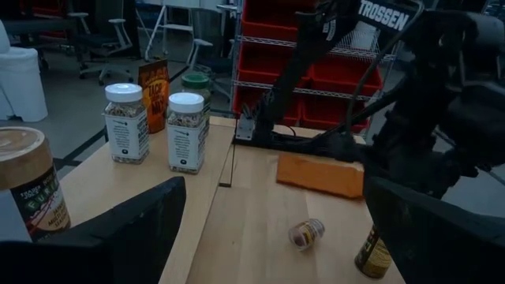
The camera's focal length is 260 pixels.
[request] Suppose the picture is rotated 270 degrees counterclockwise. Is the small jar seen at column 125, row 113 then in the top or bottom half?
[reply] Top
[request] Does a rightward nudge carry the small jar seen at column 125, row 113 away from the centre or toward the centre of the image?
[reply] Toward the centre
